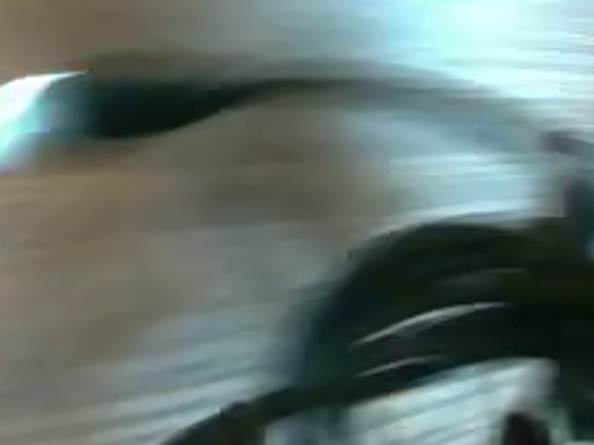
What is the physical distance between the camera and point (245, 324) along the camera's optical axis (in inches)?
7.15

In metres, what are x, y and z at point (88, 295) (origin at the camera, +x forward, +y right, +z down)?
(0.160, -0.036, 0.013)

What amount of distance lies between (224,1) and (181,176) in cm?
3.3

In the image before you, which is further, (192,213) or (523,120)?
(523,120)

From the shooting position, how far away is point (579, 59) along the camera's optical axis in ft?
0.68

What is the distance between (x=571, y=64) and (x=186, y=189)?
0.343 ft

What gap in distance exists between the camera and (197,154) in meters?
0.16

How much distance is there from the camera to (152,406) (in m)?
0.18

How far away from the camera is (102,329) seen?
0.16m

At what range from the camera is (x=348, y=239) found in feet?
0.62

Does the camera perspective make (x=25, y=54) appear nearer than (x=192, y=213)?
Yes

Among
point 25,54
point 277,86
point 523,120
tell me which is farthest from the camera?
point 523,120

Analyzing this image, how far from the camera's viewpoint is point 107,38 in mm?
144

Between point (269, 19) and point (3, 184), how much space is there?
0.176 ft

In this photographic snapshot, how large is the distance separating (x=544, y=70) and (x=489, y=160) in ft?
0.09

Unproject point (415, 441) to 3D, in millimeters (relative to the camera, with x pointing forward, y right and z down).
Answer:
(223, 31, 55)

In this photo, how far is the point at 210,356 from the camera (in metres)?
0.18

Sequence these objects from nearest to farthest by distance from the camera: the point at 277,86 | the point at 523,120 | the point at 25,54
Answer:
the point at 25,54
the point at 277,86
the point at 523,120

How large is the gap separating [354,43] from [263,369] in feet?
0.23

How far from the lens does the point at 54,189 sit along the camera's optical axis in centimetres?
14.9

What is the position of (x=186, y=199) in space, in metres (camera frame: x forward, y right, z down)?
(0.163, -0.020, -0.004)

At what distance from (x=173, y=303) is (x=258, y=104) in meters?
0.04
